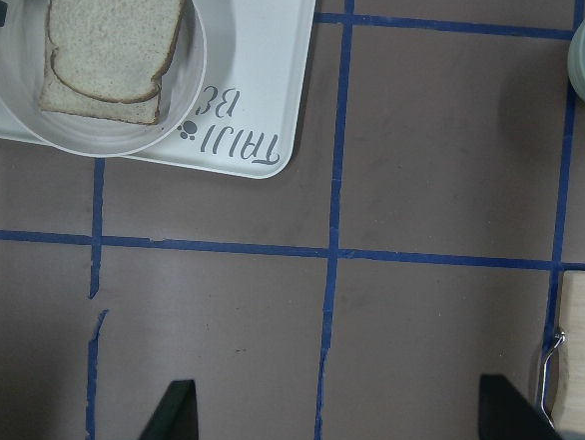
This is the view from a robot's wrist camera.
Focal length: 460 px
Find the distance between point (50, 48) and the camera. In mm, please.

431 mm

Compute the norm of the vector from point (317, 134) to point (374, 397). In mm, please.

285 mm

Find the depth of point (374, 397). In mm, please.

496 mm

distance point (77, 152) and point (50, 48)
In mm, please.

97 mm

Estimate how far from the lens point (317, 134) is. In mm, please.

476 mm

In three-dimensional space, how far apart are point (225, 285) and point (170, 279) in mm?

57 mm

